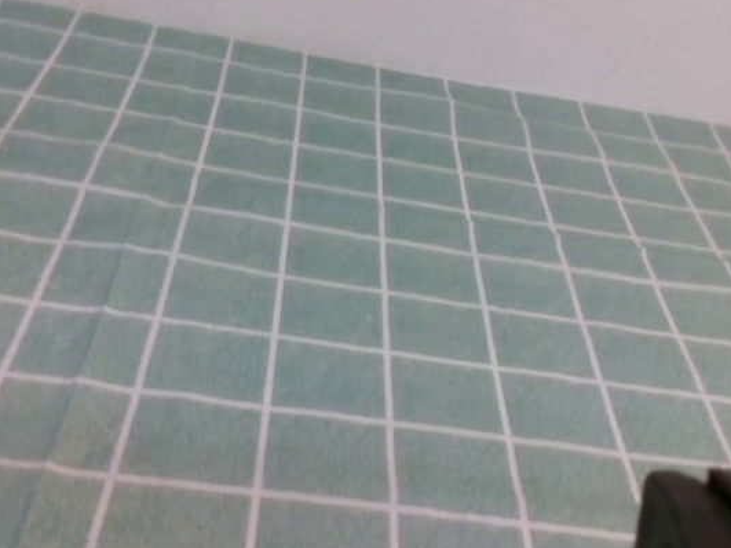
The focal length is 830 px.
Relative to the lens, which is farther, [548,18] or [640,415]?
[548,18]

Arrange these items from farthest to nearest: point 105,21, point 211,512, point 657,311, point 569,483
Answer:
point 105,21
point 657,311
point 569,483
point 211,512

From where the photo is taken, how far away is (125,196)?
40.7cm

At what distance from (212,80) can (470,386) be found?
0.867ft

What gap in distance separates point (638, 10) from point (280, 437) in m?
0.388

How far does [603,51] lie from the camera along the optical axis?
0.564 m

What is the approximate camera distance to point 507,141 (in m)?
0.527

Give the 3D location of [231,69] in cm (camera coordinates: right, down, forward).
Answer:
(-8.3, -12.7, 52.4)

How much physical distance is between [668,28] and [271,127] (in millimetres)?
272

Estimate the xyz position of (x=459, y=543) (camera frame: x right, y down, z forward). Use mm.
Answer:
(33, 96, 293)

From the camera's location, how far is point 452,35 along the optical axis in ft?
1.813

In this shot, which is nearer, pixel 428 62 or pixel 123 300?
pixel 123 300

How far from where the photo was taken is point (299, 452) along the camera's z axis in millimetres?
308

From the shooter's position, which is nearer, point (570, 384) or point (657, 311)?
point (570, 384)

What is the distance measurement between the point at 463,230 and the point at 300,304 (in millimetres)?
114

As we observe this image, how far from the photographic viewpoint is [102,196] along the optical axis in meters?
0.403

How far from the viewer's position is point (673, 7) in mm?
544

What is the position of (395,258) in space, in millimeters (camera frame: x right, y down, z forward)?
(15, -8, 413)

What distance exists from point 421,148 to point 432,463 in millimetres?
235

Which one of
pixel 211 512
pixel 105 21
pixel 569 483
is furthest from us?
pixel 105 21

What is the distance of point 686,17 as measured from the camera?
1.801ft

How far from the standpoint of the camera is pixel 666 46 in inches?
22.12

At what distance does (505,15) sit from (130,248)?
0.301 meters
